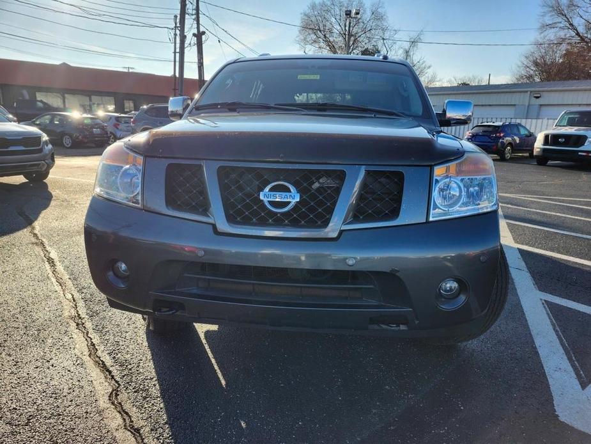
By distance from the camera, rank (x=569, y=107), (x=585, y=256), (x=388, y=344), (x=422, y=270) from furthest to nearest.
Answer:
(x=569, y=107) → (x=585, y=256) → (x=388, y=344) → (x=422, y=270)

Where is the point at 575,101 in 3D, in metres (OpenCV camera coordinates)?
(16.71, -7.19, 25.91)

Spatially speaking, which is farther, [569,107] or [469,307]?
[569,107]

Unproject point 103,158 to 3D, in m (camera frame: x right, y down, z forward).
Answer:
(-1.01, -0.33, 2.27)

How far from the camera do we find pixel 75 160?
1296 centimetres

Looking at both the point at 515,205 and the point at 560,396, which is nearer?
the point at 560,396

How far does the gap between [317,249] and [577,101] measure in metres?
30.2

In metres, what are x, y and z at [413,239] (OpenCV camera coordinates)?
(0.49, 0.07, 1.79)

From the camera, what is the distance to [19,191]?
732cm

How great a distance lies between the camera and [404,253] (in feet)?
5.79

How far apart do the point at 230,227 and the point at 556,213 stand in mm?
6539

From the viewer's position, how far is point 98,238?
6.56 ft

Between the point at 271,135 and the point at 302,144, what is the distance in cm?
15

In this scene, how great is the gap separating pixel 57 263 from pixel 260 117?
98.7 inches

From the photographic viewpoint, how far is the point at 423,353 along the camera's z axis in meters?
2.55

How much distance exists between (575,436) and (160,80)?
133ft

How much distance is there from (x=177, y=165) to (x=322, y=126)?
721 mm

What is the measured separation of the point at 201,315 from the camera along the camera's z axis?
1.92 meters

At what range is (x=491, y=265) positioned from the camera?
6.13 feet

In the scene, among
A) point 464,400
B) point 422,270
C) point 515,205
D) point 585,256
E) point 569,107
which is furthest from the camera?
point 569,107

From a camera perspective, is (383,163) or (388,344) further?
(388,344)

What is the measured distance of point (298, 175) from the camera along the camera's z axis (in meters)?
1.86

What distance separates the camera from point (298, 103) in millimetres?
3029
